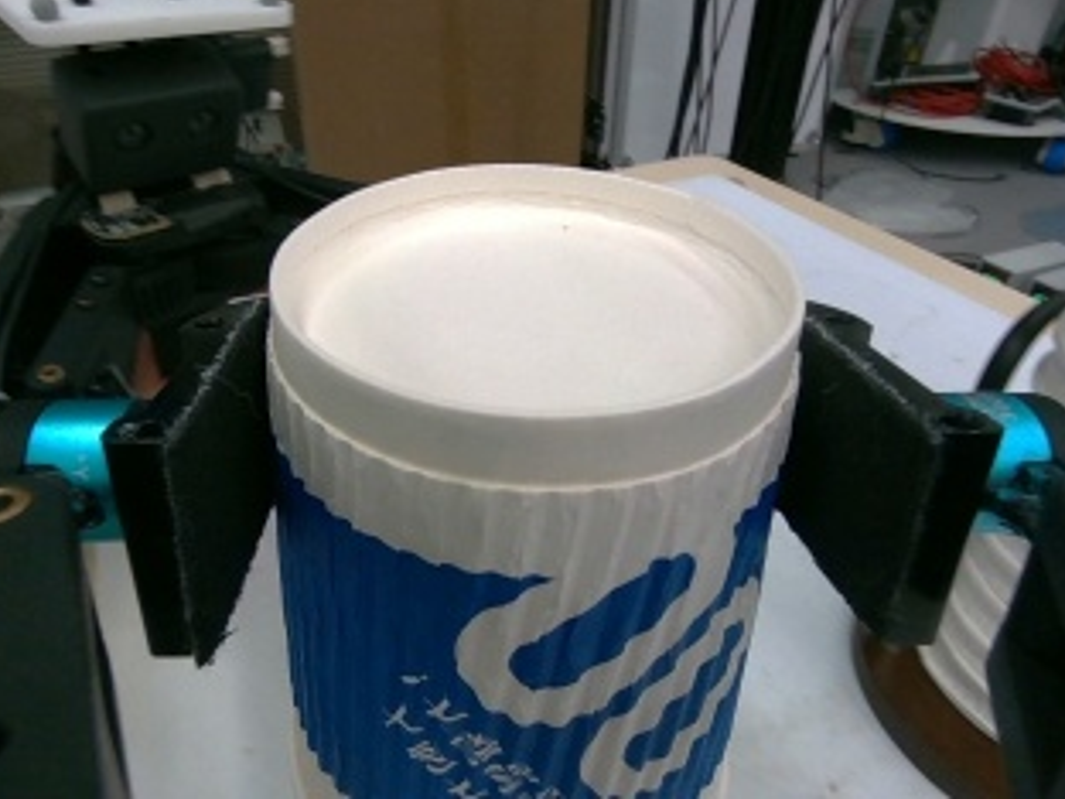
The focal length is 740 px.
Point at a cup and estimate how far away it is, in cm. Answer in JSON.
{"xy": [537, 493], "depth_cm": 6.7}
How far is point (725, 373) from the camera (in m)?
0.076
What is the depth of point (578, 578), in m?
0.072
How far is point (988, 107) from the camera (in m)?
2.385
